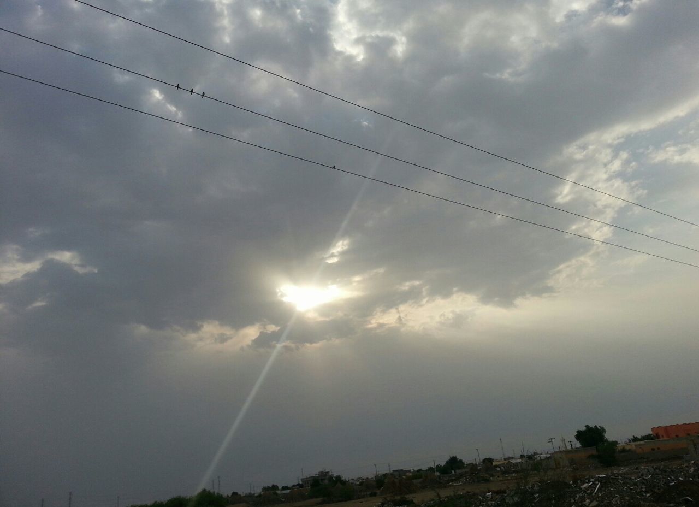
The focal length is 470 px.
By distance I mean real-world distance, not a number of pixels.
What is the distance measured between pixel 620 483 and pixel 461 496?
11.5 m

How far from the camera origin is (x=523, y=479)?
26484 mm

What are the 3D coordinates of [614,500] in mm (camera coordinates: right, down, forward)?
(14157, 13166, 25000)

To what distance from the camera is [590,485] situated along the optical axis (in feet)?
96.0

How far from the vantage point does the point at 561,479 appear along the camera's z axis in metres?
28.4

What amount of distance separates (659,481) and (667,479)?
0.84m

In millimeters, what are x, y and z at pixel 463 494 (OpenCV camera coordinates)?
(10133, 21306, 41469)

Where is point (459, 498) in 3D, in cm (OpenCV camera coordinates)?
(779, 1733, 3312)

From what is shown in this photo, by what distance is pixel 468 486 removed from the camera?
66.0 m

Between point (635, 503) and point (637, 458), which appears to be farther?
point (637, 458)

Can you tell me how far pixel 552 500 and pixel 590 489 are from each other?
401 centimetres

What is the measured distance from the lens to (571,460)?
74.4m

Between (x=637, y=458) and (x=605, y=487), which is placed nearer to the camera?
(x=605, y=487)

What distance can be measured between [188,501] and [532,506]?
1975 inches

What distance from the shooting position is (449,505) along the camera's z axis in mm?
29609

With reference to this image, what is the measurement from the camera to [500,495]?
3503cm

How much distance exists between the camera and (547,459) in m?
30.0

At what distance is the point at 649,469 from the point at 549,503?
871 inches

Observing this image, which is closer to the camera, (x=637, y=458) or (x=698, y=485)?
(x=698, y=485)

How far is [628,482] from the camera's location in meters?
28.6

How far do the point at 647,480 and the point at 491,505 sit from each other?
958 centimetres
